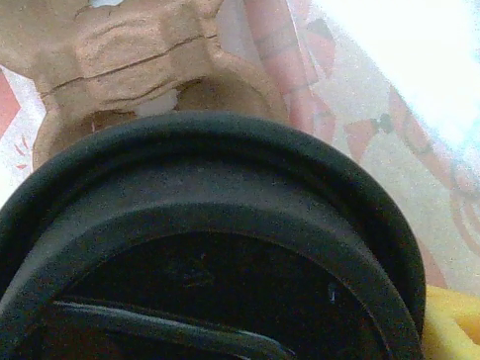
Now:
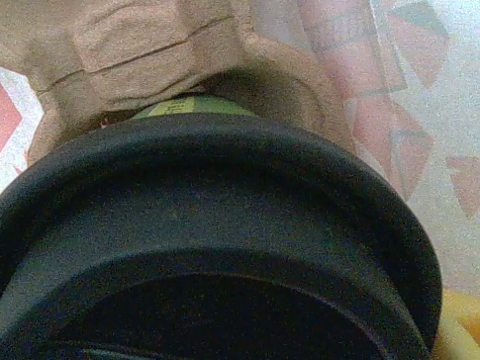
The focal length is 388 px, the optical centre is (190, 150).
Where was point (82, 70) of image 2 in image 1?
[80, 77]
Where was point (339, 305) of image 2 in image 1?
on the gripper
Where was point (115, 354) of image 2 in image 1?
on the gripper
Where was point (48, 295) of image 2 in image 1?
on the gripper
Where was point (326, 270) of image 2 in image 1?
on the gripper
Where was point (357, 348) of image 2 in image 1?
on the gripper
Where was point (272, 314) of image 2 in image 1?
on the gripper
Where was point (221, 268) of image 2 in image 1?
on the gripper
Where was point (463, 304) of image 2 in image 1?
on the gripper
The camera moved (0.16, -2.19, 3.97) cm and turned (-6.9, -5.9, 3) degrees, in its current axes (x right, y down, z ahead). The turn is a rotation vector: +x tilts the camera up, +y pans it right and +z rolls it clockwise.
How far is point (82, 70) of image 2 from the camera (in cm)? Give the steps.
Same point in image 1: (80, 77)
Lens distortion: small
Without the rotation = (80, 77) rotated by (6.9, 5.9, -3) degrees = (115, 35)
Parallax in y = 35 - 70 = -35 px
Pixels from centre = 35 - 150 = -115 px
Depth = (focal length × move down - pixels from centre × move ahead) / parallax = (388 × (-2.19) - (-115) × 3.97) / (-35) = (-849.72 - (-456.55)) / (-35) = -393.17 / (-35) = 11.2 cm
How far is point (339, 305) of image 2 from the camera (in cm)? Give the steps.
Same point in image 1: it moves with the camera, so can't triangulate
Depth ≈ 5.1 cm
